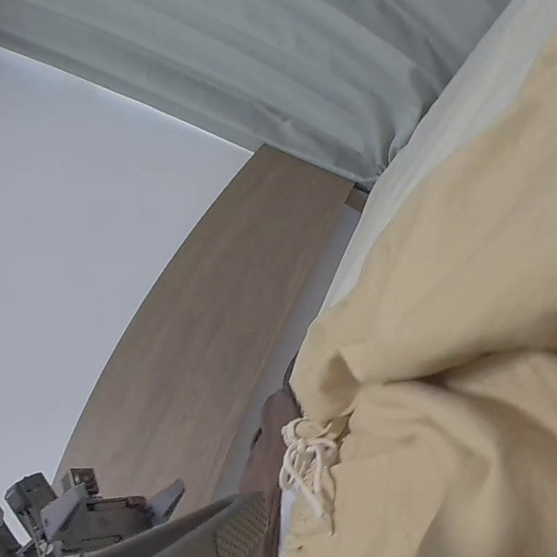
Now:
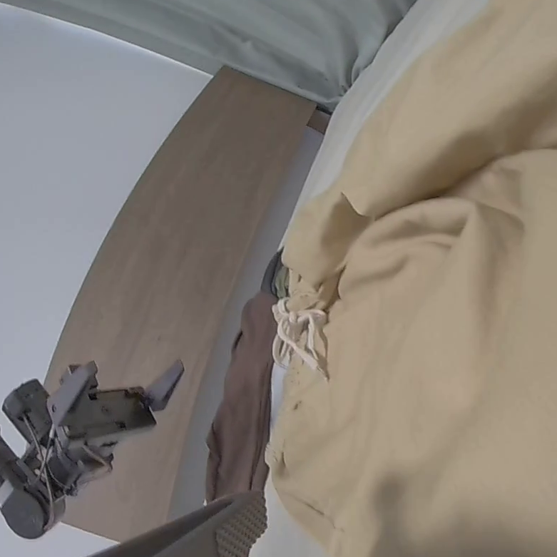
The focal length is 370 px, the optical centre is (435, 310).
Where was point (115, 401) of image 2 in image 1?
[114, 513]
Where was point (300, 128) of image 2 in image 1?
[338, 206]
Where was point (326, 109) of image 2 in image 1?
[363, 188]
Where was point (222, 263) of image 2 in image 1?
[252, 344]
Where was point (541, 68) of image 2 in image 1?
out of view
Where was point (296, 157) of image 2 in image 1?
[332, 236]
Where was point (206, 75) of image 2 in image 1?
[247, 151]
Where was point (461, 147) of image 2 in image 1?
[479, 346]
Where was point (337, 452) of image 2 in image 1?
out of view
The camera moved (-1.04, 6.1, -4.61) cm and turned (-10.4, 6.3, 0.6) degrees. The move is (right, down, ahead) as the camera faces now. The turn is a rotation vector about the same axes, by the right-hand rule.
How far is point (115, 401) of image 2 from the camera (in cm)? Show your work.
Match in image 1: (114, 513)
Lens distortion: too large to triangulate
Depth ≈ 29.2 cm
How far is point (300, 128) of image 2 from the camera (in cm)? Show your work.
Match in image 1: (338, 206)
Lens distortion: too large to triangulate
Depth ≈ 117.9 cm
